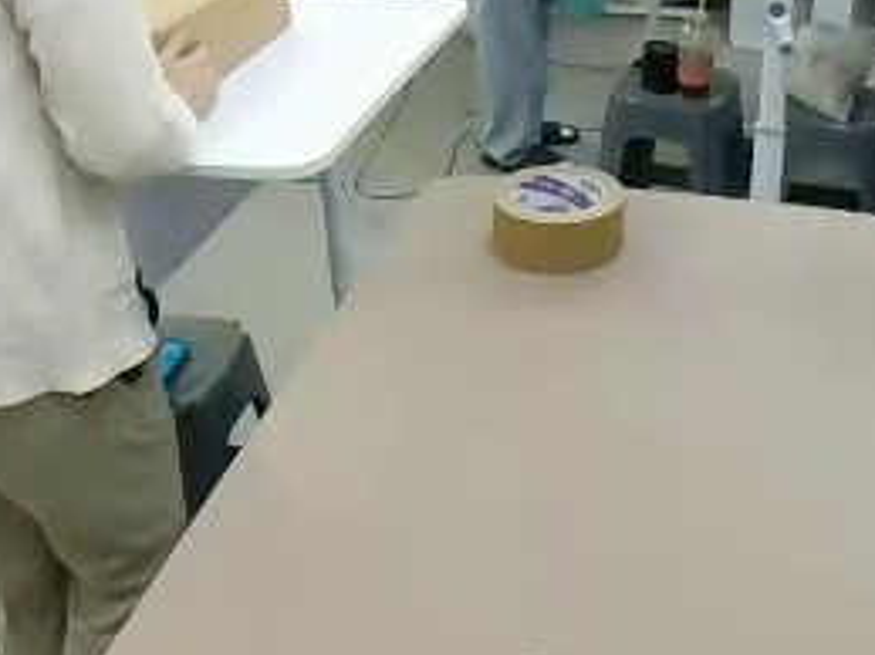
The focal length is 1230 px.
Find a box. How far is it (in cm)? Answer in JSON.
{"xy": [224, 1], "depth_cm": 137.1}
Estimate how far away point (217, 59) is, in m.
1.40
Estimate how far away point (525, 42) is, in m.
2.77
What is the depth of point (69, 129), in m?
0.95
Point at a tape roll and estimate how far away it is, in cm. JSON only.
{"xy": [562, 214], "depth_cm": 98.1}
